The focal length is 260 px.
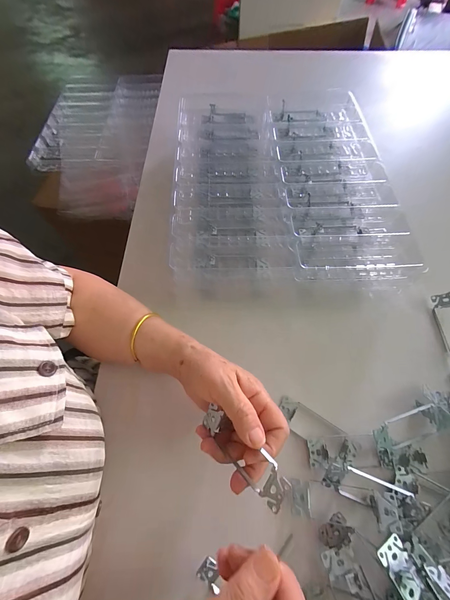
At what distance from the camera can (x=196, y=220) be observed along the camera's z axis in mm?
406

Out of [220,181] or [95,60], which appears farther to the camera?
[95,60]

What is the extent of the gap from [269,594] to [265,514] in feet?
0.401

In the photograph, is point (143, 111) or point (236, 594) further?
point (143, 111)

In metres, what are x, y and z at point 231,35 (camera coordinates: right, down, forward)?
(0.046, -1.980, 1.951)

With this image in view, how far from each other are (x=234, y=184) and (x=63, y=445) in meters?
0.419

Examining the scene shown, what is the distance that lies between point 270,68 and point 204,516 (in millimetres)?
1118

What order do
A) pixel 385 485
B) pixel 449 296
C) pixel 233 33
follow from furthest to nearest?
pixel 233 33 → pixel 449 296 → pixel 385 485

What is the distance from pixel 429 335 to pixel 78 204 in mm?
847

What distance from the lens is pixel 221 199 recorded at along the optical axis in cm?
42.7

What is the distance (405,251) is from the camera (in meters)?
0.371

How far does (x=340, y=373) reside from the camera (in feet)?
1.296

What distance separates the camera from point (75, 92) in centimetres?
81.1

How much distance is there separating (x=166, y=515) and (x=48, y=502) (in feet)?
0.514

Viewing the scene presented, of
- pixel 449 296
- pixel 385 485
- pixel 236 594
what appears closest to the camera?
pixel 236 594

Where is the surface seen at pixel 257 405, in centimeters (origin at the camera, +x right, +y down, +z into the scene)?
(3.2, 10.5, 26.0)

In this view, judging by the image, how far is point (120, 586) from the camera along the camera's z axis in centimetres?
25.4

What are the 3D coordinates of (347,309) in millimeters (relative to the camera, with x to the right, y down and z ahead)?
(187, 14, 401)

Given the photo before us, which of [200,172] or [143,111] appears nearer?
[200,172]

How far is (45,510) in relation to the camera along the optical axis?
0.184 m

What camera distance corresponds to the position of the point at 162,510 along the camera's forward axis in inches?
11.64

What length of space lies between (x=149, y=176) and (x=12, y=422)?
50.4cm

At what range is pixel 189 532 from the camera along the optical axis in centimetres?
28.5
